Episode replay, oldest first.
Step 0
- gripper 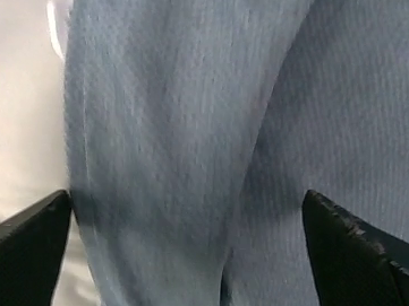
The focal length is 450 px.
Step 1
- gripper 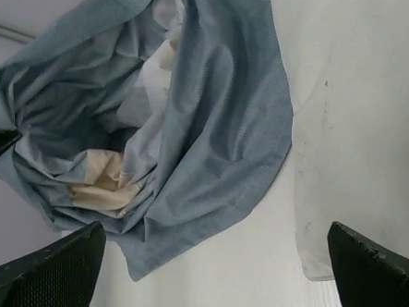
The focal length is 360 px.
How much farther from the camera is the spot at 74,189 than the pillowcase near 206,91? It's 4.1 inches deeper.
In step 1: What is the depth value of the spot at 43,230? Estimated at 35.1 inches.
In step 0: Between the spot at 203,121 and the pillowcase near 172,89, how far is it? Close to 0.5 inches.
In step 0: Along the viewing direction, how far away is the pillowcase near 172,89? Approximately 5.1 inches.
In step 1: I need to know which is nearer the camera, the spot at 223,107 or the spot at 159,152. The spot at 223,107 sits closer.
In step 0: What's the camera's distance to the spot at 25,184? Close to 6.0 inches.
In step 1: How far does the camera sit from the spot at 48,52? Roughly 18.8 inches from the viewpoint.
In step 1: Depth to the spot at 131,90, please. Maybe 20.9 inches.
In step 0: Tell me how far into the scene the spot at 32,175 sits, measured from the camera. About 6.0 inches.
